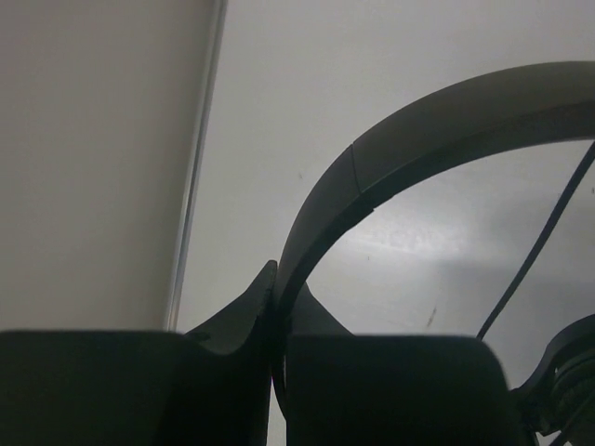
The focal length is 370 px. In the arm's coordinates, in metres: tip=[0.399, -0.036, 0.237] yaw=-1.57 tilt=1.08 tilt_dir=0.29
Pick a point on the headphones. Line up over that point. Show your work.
Headphones: pixel (513, 109)
Going straight down, the gripper lands at: (404, 269)
Error right in the image ≈ 0.081 m
Error up in the image ≈ 0.026 m
Image right, in the arm's axes = (cos(yaw), sin(yaw)) = (cos(-1.57), sin(-1.57)) = (0.001, -1.000)
Image up, in the arm's axes = (-sin(yaw), cos(yaw)) = (1.000, 0.001)
Move = error right · image right + error up · image up = 0.081 · (0.001, -1.000) + 0.026 · (1.000, 0.001) = (0.026, -0.081) m
New position = tip + move = (0.399, -0.036) + (0.026, -0.081) = (0.425, -0.117) m
Length of the move = √(0.026² + (-0.081)²) = 0.085 m
Lined up already (within 0.02 m)? 0.085 ≥ 0.02, so no
